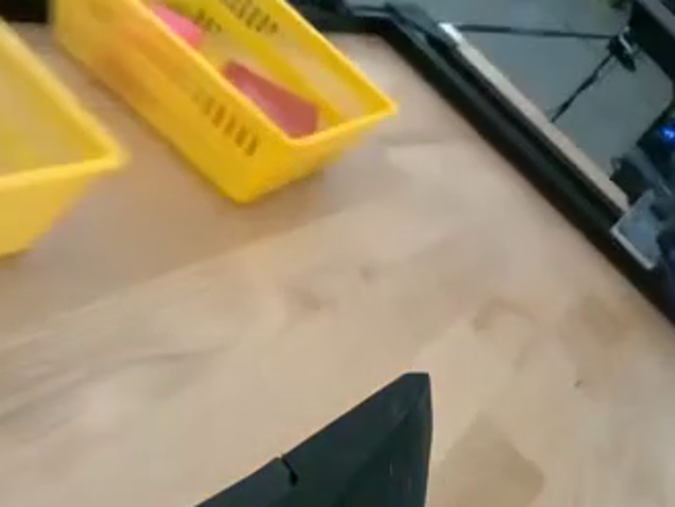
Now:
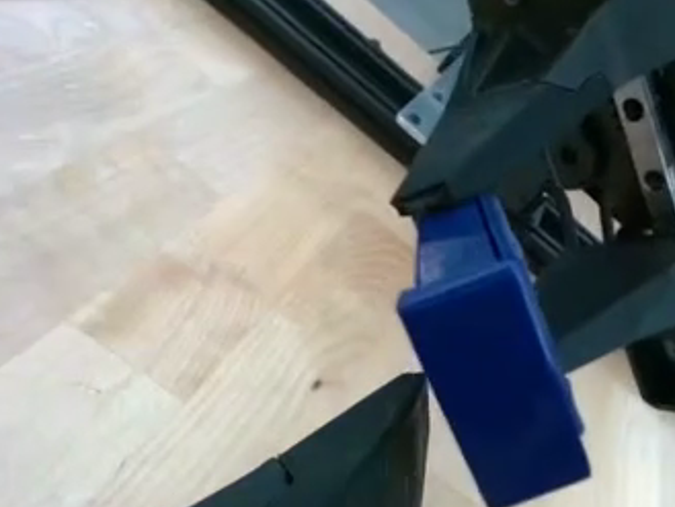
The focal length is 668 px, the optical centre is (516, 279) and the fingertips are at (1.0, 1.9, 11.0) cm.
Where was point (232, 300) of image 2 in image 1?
[529, 326]
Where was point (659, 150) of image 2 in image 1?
out of view
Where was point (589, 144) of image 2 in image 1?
out of view
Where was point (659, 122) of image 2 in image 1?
out of view
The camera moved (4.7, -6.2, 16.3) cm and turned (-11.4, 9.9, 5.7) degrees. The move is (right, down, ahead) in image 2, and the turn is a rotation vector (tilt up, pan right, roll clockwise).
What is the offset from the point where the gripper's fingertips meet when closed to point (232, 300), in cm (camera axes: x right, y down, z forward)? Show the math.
Match in image 1: (529, 326)
Lens distortion: small
Without the rotation = (529, 326) rotated by (11.4, -9.9, -5.7) degrees = (410, 196)
Disparity in x = 410 - 232 = 178 px
Pixels from centre = 410 - 516 = -106 px
Depth = (focal length · move right - pixels from centre · move ahead) / disparity = (668 · 4.7 - (-106) · 16.3) / 178 = (3139.6 - (-1727.8)) / 178 = 4867.4 / 178 = 27.3 cm
Right of the camera = (x - centre x) · depth / focal length = (232 - 516) · 27.3 / 668 = -11.6 cm
Down from the camera = (y - centre y) · depth / focal length = (300 - 279) · 27.3 / 668 = 0.9 cm
From the fingertips = (right, down, depth) - fingertips = (-11.6, 0.9, 27.3) - (1.0, 1.9, 11.0) = (-12.6, -1.0, 16.3) cm
Would closing now pinch that exact spot? no
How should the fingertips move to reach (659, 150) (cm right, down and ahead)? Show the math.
Match in image 1: out of view, so can't triangulate
Depth by eye ≈ 17.2 cm
Right of the camera = (x - centre x) · depth / focal length = (659 - 516) · 17.2 / 668 = 3.7 cm
Down from the camera = (y - centre y) · depth / focal length = (150 - 279) · 17.2 / 668 = -3.3 cm
From the fingertips = (right, down, depth) - fingertips = (3.7, -3.3, 17.2) - (1.0, 1.9, 11.0) = (2.7, -5.2, 6.2) cm
Would closing now pinch that exact spot? no
